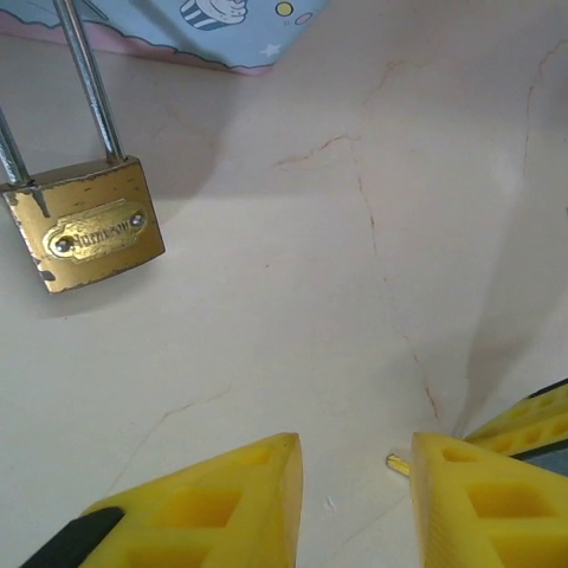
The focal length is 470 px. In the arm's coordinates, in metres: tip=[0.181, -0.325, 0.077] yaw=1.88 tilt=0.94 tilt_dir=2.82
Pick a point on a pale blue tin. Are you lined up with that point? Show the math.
Pale blue tin: at (206, 21)
Going straight down, the gripper lands at: (233, 436)
Gap right in the image ≈ -0.027 m
Gap up in the image ≈ 0.114 m
Image right, in the arm's axes = (cos(yaw), sin(yaw)) = (cos(1.88), sin(1.88)) = (-0.304, 0.953)
Image up, in the arm's axes = (-sin(yaw), cos(yaw)) = (-0.953, -0.304)
Move = gap right × image right + gap up × image up = -0.027 × (-0.304, 0.953) + 0.114 × (-0.953, -0.304) = (-0.100, -0.060) m
Goal = tip + move = (0.181, -0.325) + (-0.100, -0.060) = (0.081, -0.385) m
Distance to move = √((-0.100)² + (-0.060)²) = 0.117 m
Lined up (within 0.02 m)? 0.117 ≥ 0.02, so no
